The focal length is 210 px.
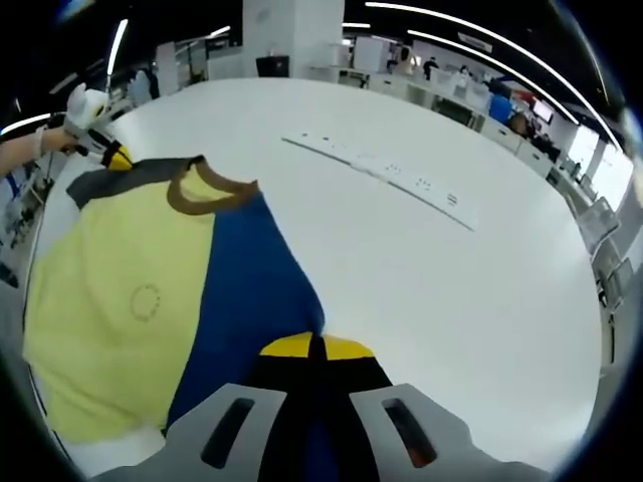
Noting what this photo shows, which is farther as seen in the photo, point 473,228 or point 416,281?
point 473,228

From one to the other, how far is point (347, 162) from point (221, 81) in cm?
136.0

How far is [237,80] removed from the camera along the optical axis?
0.919 m

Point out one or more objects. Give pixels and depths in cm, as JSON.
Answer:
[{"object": "long strip", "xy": [382, 166], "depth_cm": 25.9}, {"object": "blue sleeve", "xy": [251, 291], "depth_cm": 13.6}]

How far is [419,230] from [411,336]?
0.344ft

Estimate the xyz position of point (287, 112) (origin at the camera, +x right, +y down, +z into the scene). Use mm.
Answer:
(-66, -280, 400)

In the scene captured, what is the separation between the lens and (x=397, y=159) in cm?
27.9

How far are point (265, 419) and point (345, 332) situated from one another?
0.086 meters

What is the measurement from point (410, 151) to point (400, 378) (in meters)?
0.323

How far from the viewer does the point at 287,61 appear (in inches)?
73.08

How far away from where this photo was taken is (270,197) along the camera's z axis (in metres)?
0.207

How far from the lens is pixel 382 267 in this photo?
0.522ft

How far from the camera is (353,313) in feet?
0.442

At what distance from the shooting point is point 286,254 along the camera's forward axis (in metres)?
0.158

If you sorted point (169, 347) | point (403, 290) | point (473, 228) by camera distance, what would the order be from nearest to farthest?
point (169, 347) < point (403, 290) < point (473, 228)

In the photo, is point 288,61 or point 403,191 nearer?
point 403,191

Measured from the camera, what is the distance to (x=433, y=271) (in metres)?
0.158

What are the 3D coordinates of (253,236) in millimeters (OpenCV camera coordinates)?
(-52, -4, 165)
